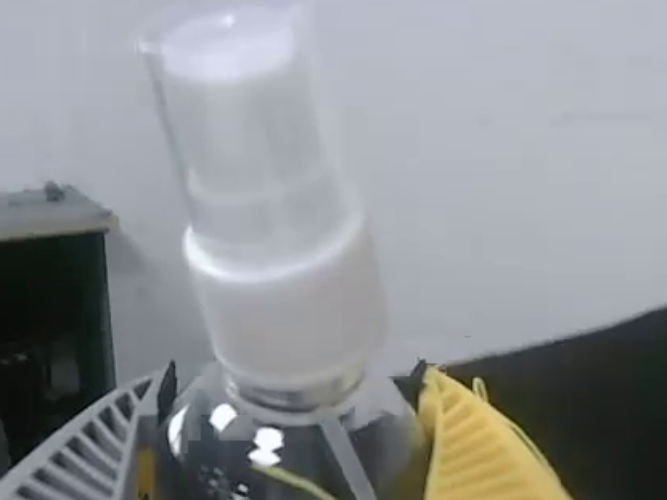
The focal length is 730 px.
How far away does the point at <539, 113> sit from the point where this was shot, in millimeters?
The depth is 725 mm.
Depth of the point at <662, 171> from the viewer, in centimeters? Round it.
The point at <662, 171> sits about 64 cm away.
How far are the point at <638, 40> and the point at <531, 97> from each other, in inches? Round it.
Just about 4 in.
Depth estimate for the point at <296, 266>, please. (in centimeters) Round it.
The depth is 9 cm.
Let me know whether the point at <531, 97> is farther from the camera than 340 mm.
yep
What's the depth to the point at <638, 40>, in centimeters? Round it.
Somewhere near 64 cm.
